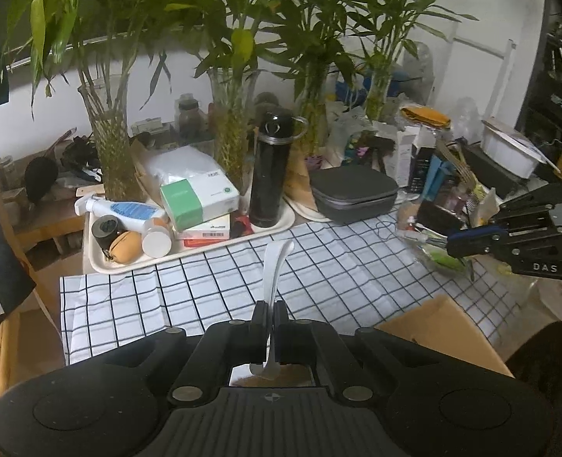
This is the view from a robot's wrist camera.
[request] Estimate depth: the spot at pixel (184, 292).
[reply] 0.443 m
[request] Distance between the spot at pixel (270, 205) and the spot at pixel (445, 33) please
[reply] 1.269 m
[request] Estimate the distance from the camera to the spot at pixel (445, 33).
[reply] 0.966 m
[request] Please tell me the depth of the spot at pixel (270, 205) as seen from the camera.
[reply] 0.568 m
